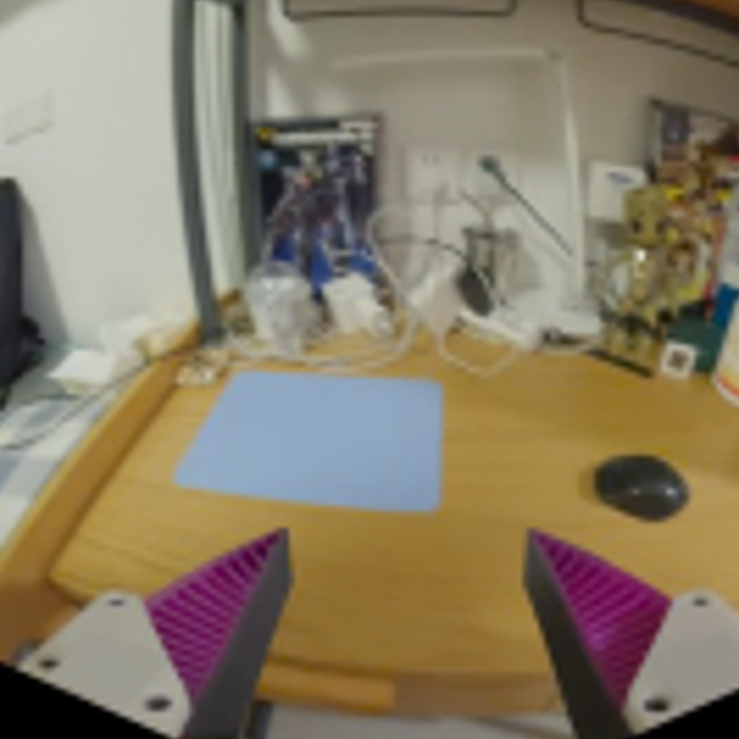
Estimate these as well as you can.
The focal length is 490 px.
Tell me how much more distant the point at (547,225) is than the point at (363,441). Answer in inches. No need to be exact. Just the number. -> 7
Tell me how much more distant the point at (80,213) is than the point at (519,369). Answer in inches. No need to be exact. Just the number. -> 10
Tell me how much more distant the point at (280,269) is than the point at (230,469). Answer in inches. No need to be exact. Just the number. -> 8
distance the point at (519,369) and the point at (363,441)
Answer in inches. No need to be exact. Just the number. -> 9
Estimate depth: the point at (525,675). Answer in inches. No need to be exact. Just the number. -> 11
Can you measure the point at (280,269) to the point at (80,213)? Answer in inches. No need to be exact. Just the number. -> 22
